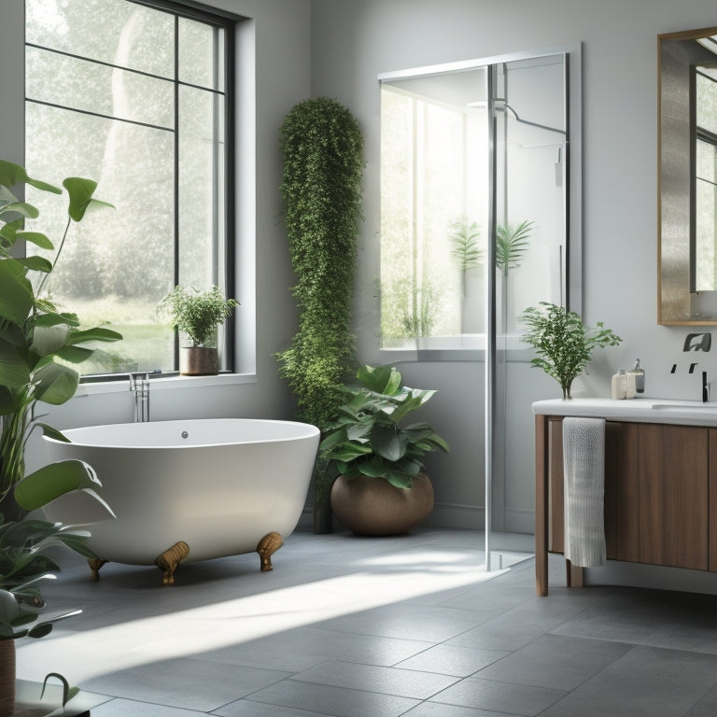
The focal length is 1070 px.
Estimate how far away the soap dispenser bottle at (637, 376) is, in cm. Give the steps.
Endpoints: (636, 358), (640, 394)
Actual size ≈ 15.4 cm
Apparent size = sqrt((640 - 636)^2 + (394 - 358)^2) = 36 px
Distance = focal length * actual size / apparent size = 1070 * 15.4 / 36 = 457.7 cm
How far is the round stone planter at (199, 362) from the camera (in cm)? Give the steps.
Endpoints: (179, 361), (219, 361)
Actual size ≈ 20.4 cm
Apparent size = 219 - 179 = 40 px
Distance = focal length * actual size / apparent size = 1070 * 20.4 / 40 = 545.7 cm
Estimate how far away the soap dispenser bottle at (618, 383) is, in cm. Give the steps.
Endpoints: (620, 369), (620, 400)
Actual size ≈ 12.7 cm
Apparent size = 400 - 369 = 31 px
Distance = focal length * actual size / apparent size = 1070 * 12.7 / 31 = 438.4 cm
